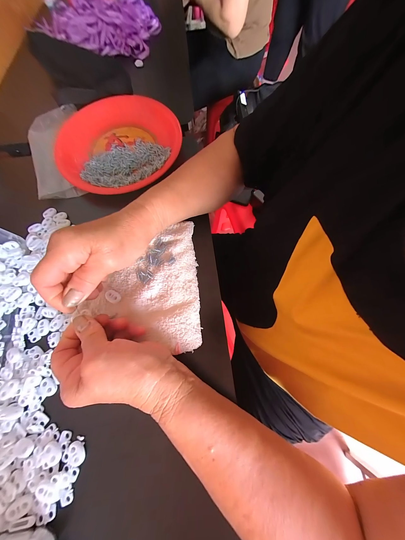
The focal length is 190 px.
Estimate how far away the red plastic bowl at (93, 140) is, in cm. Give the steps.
Opposite edges: (55, 144), (182, 144)
True size: about 24.1 cm
Size in the image = 182 - 55 = 127 px
Depth = focal length * true size / size in the image = 190 * 24.1 / 127 = 36.1 cm
